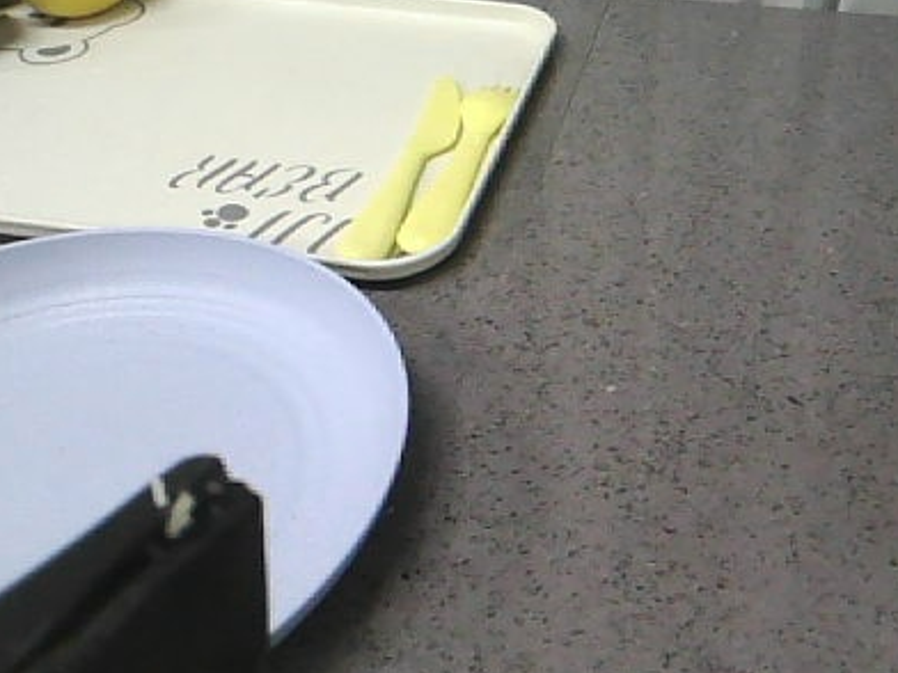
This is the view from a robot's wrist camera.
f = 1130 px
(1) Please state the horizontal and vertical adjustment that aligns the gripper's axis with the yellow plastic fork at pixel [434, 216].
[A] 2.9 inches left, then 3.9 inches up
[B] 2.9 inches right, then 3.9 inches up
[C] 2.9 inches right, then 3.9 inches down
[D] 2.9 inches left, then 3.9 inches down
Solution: D
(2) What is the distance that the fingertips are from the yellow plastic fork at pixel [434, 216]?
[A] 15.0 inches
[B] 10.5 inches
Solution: A
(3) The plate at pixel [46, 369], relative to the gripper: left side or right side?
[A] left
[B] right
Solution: A
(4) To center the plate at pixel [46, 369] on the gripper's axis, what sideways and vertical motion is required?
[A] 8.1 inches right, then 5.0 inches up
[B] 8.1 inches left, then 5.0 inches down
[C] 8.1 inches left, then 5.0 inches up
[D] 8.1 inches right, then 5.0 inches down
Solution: B
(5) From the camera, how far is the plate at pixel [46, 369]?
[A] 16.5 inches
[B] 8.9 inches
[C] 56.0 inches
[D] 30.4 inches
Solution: A
